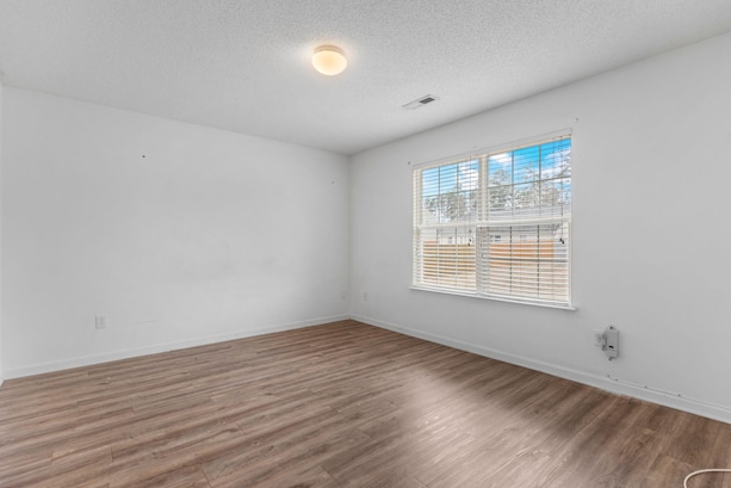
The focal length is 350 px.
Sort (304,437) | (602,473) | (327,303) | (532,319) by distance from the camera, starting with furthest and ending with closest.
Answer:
(327,303), (532,319), (304,437), (602,473)

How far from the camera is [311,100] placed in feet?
11.7

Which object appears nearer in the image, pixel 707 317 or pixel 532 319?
pixel 707 317

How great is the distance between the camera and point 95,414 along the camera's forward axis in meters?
2.53

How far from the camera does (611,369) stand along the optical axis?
2.87 metres

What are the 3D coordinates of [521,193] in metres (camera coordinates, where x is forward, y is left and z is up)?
(3.54, -1.62, 0.52)

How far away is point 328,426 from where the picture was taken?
92.1 inches

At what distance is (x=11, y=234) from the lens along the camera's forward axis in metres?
3.25

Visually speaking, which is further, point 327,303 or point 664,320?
point 327,303

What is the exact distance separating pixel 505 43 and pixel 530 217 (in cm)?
166

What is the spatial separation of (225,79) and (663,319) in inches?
162

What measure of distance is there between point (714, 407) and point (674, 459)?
32.5 inches

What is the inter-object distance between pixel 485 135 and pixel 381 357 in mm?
2712

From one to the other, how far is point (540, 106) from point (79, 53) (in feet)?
13.1

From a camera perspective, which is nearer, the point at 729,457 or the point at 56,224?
the point at 729,457

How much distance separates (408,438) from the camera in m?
2.18

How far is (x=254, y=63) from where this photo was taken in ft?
9.26

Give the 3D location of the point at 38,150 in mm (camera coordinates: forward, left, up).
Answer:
(3380, 3164, 902)

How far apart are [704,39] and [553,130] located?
1.10 meters

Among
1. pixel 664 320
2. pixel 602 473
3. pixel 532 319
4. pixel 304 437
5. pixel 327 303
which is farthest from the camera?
pixel 327 303

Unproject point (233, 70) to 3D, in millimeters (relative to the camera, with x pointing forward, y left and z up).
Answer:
(2942, 1124, 1471)

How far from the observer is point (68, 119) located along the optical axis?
351 cm

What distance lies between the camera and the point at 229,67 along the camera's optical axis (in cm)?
288
